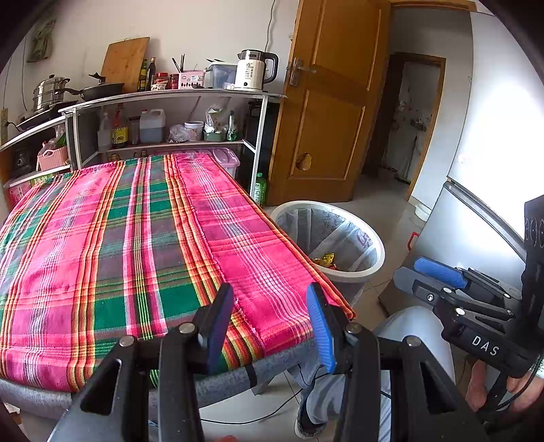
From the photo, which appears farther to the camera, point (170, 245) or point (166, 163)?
point (166, 163)

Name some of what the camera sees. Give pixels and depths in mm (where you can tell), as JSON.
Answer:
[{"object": "kitchen shelf", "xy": [170, 98]}, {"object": "kettle", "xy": [255, 69], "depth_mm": 784}]

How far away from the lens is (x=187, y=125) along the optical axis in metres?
1.09

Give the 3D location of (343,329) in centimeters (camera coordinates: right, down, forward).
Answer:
(3.2, 4.0, 7.8)

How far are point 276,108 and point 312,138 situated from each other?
11.87 inches

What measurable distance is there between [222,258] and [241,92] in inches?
36.71

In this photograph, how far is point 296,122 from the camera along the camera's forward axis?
1118mm

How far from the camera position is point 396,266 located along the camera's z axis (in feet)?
3.64

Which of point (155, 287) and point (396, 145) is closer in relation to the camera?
point (155, 287)

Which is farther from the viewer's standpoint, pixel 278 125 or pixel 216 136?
pixel 216 136

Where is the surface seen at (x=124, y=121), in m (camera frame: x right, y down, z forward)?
(-0.879, -0.681, 0.909)

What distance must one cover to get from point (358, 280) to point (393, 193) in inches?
98.76

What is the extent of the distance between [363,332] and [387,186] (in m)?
2.92

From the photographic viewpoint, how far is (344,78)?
100.8 cm

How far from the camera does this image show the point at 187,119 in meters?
1.19

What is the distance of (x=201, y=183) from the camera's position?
0.39 m

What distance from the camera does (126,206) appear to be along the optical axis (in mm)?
294

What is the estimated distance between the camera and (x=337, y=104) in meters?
1.12
